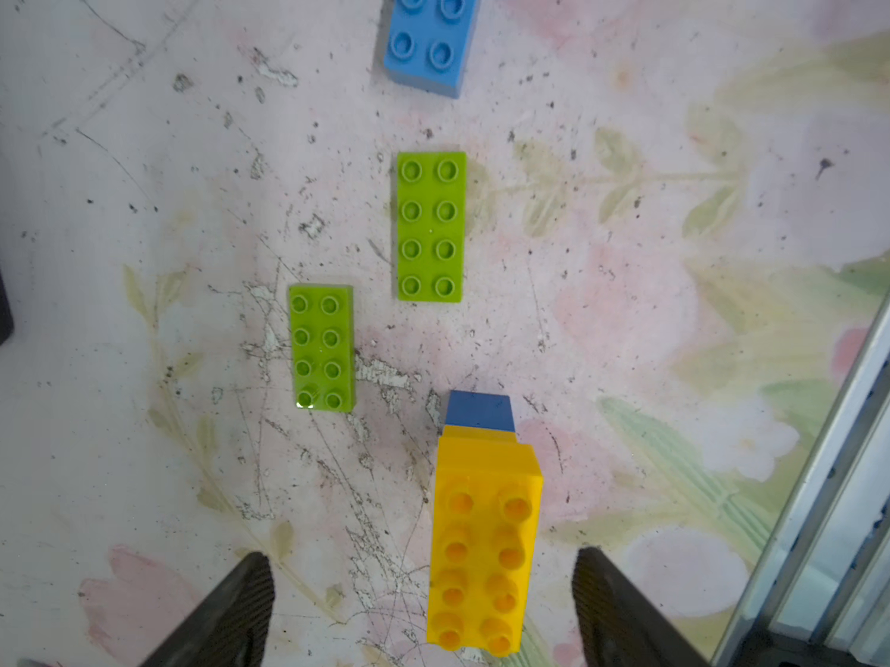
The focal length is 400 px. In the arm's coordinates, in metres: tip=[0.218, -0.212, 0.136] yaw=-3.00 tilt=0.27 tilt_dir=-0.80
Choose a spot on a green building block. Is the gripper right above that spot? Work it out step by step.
Green building block: at (429, 174)
Going straight down, the gripper lands at: (438, 503)
Offset right in the picture ≈ -0.015 m
Offset up in the picture ≈ 0.098 m
Picture right, in the arm's axes = (cos(yaw), sin(yaw)) = (cos(-3.00), sin(-3.00)) = (-0.990, -0.141)
Picture up, in the arm's axes = (-sin(yaw), cos(yaw)) = (0.141, -0.990)
Move = offset right × picture right + offset up × picture up = -0.015 × (-0.990, -0.141) + 0.098 × (0.141, -0.990) = (0.029, -0.095) m
New position = tip + move = (0.218, -0.212) + (0.029, -0.095) = (0.247, -0.307) m
Length of the move = √(0.029² + (-0.095)²) = 0.099 m
Lined up (within 0.02 m)? 0.099 ≥ 0.02, so no
